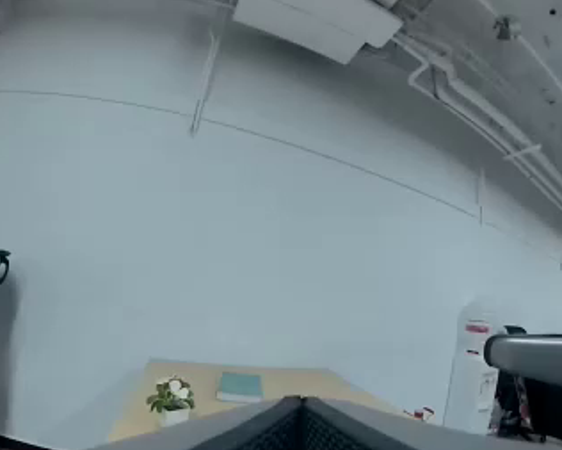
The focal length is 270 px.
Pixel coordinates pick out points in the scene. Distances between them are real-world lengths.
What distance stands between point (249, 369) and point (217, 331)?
10.21 inches

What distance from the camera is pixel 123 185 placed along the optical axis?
1.33 m

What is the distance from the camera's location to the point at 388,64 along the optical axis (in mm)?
2239

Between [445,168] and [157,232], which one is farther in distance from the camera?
[445,168]

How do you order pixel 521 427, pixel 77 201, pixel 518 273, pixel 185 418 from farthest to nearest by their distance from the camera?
pixel 518 273 → pixel 521 427 → pixel 77 201 → pixel 185 418

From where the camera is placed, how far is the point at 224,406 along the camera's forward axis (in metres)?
0.75

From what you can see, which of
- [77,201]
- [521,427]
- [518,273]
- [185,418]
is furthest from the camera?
[518,273]

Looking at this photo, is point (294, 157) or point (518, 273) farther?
point (518, 273)

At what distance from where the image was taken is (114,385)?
108.2 cm

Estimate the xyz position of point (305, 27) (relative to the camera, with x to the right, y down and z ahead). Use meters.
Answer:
(0.134, -1.254, 1.549)

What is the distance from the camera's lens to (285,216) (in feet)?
5.17

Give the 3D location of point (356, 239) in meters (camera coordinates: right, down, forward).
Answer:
(0.487, 0.085, 1.692)

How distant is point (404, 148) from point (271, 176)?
1.17 metres

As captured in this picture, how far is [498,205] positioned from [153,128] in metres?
3.16

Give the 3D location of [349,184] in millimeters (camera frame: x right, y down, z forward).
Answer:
(453, -280, 1774)

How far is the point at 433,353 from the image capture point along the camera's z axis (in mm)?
1706

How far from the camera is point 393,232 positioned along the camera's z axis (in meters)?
1.81

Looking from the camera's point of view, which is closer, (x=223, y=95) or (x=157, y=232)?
(x=157, y=232)

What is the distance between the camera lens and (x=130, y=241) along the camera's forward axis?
1284 millimetres

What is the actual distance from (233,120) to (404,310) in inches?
66.40

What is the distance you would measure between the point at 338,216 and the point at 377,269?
44.6 cm

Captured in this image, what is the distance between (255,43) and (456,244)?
2.22m

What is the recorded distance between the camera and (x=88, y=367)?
1065mm
